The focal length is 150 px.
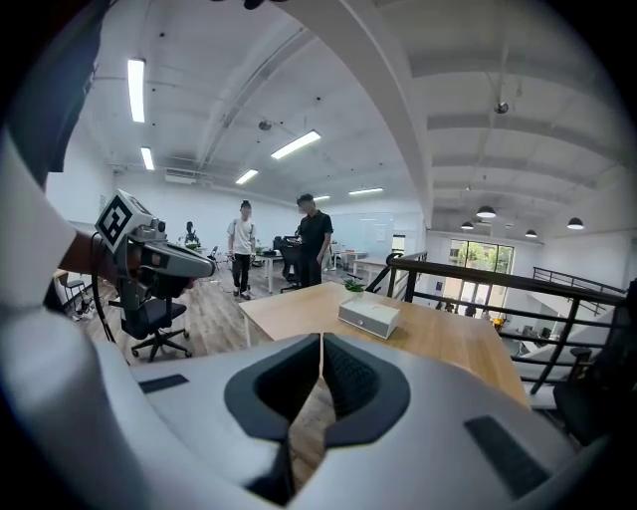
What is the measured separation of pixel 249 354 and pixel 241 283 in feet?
10.309

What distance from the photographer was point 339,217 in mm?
6187

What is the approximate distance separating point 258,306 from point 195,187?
5.466m

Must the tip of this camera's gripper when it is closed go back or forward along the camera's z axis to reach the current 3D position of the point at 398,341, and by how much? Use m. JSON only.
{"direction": "forward", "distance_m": 0.410}

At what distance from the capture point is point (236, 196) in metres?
4.917

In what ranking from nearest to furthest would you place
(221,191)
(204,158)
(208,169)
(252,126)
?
(252,126), (204,158), (208,169), (221,191)

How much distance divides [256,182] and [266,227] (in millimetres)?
1853

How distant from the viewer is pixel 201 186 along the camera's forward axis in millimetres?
3959

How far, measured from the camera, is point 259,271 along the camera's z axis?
4.565 metres

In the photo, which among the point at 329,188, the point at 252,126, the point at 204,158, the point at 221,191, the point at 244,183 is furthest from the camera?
the point at 329,188

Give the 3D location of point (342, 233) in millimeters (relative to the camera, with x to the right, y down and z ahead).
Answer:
(945, -997, 6155)

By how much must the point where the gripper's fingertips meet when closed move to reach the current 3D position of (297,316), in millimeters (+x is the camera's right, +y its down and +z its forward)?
(-105, 232, 592)

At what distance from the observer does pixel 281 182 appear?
5.886m

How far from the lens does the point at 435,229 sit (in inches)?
220.22

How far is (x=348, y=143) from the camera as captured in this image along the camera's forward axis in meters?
3.428

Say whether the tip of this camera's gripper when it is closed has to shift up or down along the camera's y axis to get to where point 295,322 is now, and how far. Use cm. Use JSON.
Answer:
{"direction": "down", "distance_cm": 23.8}

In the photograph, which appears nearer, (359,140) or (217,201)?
(359,140)

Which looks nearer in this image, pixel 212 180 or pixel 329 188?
pixel 212 180

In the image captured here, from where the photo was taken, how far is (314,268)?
1982 millimetres

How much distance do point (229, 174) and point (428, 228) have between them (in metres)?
8.237

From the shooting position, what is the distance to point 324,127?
2.883 meters

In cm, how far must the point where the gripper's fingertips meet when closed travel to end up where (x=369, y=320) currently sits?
56.2

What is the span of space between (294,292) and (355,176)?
5628mm

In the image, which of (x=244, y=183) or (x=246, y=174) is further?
(x=244, y=183)

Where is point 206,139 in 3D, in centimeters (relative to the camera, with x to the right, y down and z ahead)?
(-282.1, -292.4, 262.4)

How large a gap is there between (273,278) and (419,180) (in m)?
3.930

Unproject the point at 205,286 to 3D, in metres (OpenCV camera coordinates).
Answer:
(-2.654, 0.667, 2.963)
